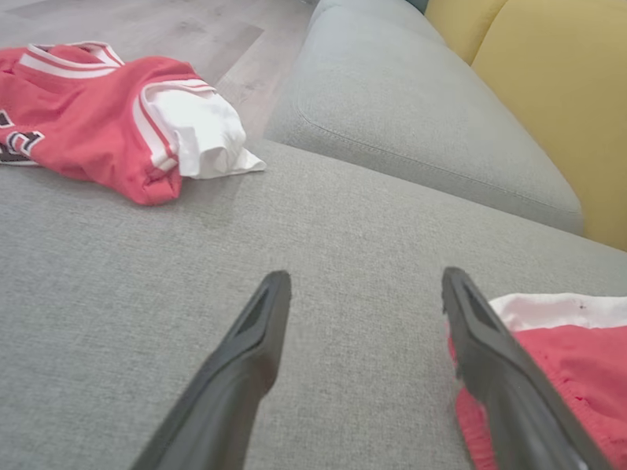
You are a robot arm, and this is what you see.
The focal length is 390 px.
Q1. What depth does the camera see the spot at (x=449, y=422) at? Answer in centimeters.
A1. 19.0 centimeters

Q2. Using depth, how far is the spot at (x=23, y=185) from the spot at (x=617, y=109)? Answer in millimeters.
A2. 891 millimeters

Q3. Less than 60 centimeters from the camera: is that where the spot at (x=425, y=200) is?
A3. yes

